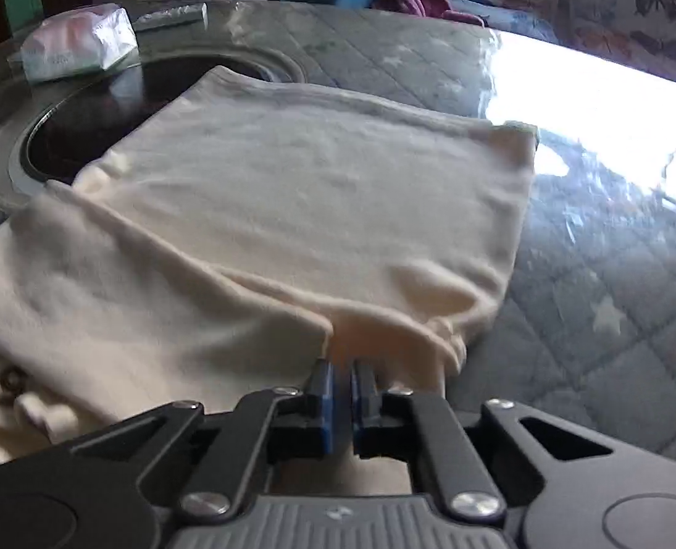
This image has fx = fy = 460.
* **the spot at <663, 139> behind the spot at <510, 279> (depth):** 4.4 in.
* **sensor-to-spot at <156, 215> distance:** 10.1 in.
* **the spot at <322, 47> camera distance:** 18.0 in.
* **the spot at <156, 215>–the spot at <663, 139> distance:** 17.2 in.
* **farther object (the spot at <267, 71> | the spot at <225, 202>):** The spot at <267, 71>.
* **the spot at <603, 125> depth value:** 13.8 in.
